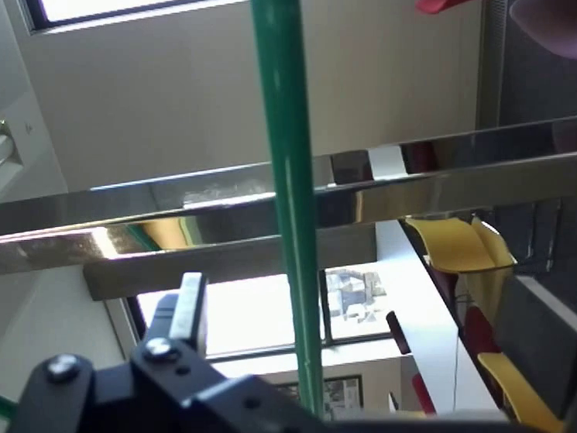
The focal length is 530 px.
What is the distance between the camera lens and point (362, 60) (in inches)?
134.41

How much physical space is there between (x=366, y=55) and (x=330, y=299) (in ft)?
6.793

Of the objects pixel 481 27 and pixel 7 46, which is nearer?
pixel 7 46

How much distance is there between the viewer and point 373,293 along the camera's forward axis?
455.2 centimetres

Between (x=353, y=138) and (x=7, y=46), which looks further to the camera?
(x=353, y=138)

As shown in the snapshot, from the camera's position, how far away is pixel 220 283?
403.2 cm

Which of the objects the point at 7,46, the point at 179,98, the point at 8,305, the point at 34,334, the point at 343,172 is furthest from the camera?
the point at 179,98

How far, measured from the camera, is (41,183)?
229.6 cm

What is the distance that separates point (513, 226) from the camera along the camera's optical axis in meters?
3.293

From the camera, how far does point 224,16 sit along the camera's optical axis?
323.3 centimetres

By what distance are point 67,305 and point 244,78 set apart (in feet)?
6.162

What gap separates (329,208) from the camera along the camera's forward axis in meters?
0.230

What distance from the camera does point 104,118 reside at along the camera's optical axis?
343.0 centimetres

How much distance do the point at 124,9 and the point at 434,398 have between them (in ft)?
9.562

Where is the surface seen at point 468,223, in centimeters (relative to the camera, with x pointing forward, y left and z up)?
(263.8, -86.4, -3.5)

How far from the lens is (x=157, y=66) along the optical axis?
3312 millimetres

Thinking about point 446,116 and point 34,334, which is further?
point 446,116

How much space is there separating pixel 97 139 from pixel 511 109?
8.517 ft

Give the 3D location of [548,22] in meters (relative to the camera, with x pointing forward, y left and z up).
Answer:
(1.232, -0.570, 0.429)

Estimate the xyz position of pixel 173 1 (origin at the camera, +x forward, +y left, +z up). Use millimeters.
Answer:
(3330, 733, 1360)

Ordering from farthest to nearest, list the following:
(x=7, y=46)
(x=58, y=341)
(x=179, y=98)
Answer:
(x=179, y=98)
(x=58, y=341)
(x=7, y=46)

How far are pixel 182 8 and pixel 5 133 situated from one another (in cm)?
158.3

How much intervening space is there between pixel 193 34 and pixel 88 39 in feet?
2.132
